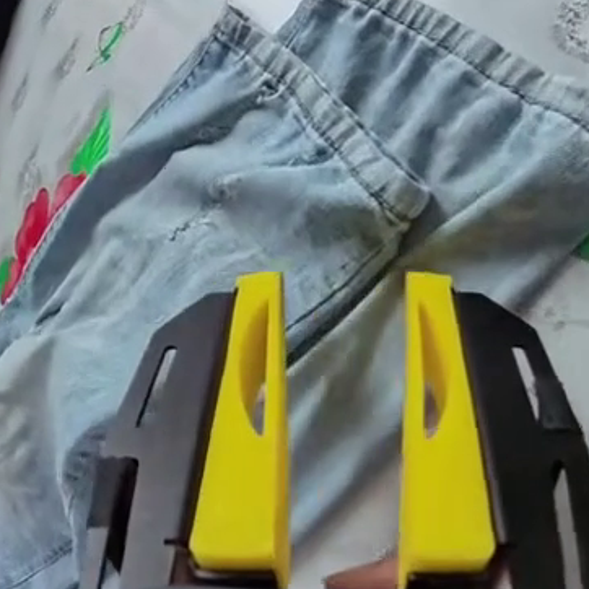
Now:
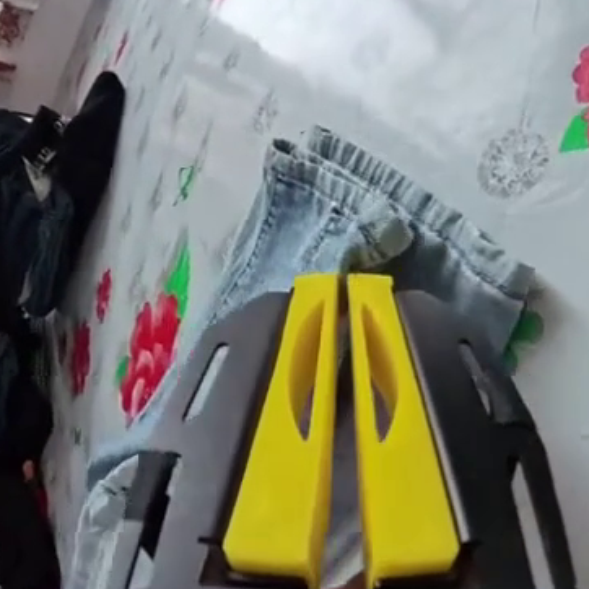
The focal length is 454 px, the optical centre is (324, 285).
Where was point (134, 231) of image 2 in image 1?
[29, 108]
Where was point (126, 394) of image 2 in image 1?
[6, 303]
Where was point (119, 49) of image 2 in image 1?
out of view
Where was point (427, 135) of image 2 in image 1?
out of view
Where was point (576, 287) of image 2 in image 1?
out of view
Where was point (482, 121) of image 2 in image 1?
out of view
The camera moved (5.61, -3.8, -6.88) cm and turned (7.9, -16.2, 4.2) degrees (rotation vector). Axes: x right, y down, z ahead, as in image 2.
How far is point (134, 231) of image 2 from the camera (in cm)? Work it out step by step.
In image 1: (29, 108)
Lens distortion: too large to triangulate
Depth: about 59.7 cm
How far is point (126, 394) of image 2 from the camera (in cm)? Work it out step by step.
In image 1: (6, 303)
Lens distortion: too large to triangulate
Depth: about 53.1 cm
